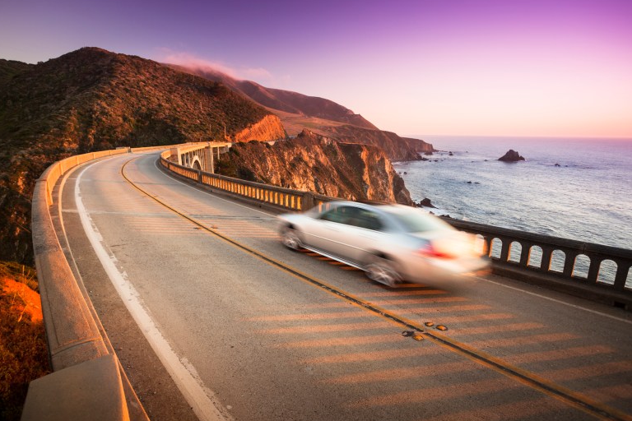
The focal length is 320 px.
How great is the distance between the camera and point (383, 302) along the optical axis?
5.49 metres

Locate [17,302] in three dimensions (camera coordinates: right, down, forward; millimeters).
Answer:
(-5059, 1557, 5362)

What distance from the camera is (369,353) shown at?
4123mm

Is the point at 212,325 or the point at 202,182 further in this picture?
the point at 202,182

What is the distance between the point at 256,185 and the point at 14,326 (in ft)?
33.2

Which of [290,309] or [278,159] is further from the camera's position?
[278,159]

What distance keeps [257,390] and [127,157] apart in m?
45.2

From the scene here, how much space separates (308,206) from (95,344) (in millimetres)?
9196

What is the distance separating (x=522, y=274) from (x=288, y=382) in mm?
5443

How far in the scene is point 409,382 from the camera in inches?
144

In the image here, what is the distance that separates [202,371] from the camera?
12.2 ft

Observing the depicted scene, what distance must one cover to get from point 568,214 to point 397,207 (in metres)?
62.8

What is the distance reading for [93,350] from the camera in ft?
8.70

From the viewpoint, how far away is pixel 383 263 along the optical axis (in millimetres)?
6072

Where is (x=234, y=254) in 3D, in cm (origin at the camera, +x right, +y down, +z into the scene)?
(-194, 105, 766)

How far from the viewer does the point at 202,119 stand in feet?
258

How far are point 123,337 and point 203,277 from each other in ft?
6.88

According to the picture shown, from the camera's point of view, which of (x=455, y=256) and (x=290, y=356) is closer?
(x=290, y=356)

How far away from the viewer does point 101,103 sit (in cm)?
6817

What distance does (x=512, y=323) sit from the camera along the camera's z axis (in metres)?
4.99

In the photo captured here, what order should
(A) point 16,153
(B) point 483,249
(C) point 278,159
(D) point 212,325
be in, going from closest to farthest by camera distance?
(D) point 212,325, (B) point 483,249, (A) point 16,153, (C) point 278,159

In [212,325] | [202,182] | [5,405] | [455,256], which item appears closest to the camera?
[5,405]

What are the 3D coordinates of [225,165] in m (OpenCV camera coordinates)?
(-15.51, -7.61, 54.61)
